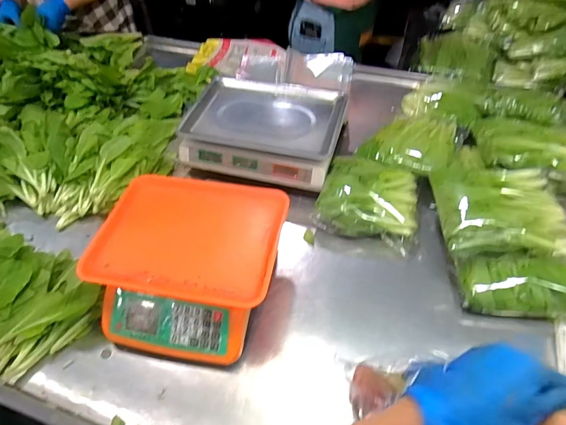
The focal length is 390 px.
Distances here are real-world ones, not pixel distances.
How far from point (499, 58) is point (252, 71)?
30.21 inches

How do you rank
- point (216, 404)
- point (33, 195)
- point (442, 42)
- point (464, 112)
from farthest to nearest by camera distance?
point (442, 42) > point (464, 112) > point (33, 195) > point (216, 404)

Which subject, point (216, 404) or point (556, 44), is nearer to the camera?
point (216, 404)

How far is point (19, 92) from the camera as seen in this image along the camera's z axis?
1.011m

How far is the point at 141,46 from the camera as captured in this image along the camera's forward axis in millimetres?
1328

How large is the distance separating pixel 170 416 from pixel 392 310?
38.7 centimetres

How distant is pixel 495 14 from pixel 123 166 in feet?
3.867

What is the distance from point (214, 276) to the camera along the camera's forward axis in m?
0.595

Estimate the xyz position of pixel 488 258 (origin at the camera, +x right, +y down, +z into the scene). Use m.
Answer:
(0.347, 0.077, 0.648)

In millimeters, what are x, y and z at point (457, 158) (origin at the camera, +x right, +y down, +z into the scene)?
(382, -119, 843)

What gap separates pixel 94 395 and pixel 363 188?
58.0 centimetres

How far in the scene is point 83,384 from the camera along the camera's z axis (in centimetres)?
59.4

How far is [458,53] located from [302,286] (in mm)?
878

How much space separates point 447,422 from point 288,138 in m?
0.616

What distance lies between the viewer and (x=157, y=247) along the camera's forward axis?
632 millimetres

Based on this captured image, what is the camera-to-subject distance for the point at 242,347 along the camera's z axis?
607 mm

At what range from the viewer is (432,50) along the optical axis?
1.185 meters

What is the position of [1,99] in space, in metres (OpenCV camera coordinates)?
(-0.742, -0.297, 1.013)

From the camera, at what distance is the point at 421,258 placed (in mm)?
719

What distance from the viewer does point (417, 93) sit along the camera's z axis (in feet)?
3.369

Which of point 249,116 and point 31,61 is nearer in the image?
point 249,116

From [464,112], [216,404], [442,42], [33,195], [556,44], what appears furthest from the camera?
[442,42]

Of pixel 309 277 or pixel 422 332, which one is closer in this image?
pixel 422 332
